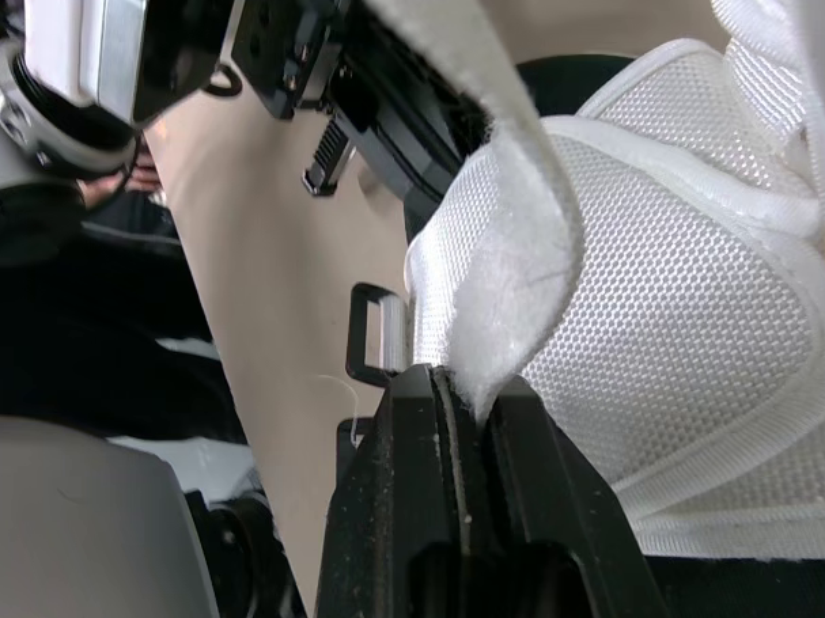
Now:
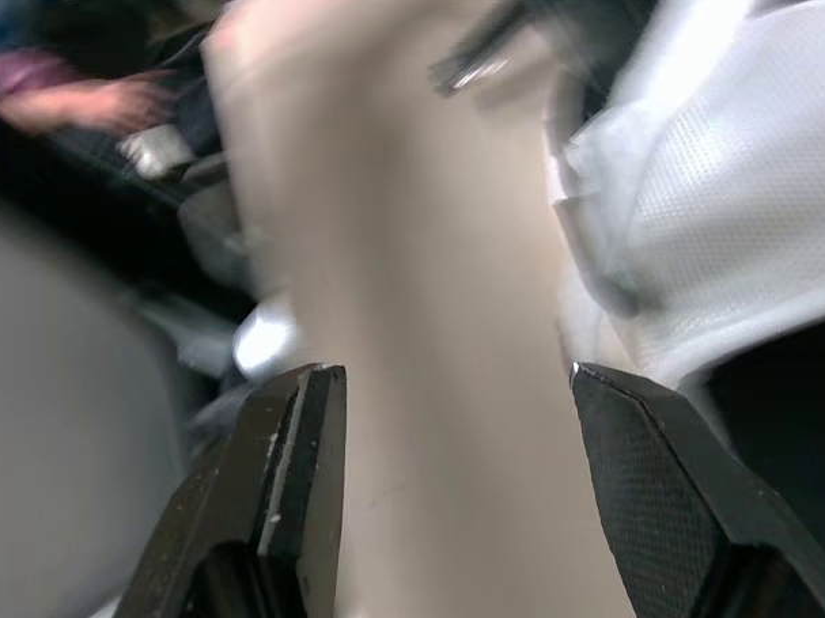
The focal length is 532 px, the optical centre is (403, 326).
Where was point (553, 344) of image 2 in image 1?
hidden
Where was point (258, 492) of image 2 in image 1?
on the gripper
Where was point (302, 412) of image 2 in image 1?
on the gripper
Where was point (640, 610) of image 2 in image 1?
on the gripper
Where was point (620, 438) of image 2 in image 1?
on the gripper
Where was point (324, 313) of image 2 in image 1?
[282, 417]
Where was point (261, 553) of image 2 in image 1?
on the gripper
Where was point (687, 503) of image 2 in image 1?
on the gripper
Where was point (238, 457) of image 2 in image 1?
on the gripper
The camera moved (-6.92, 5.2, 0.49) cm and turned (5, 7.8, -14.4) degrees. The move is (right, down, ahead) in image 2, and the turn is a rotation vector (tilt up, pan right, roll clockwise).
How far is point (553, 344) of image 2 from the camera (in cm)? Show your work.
Match in image 1: hidden, so can't triangulate
Depth ~ 18.0 cm
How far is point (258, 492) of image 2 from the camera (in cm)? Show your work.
Match in image 1: it moves with the camera, so can't triangulate
Depth ~ 6.1 cm
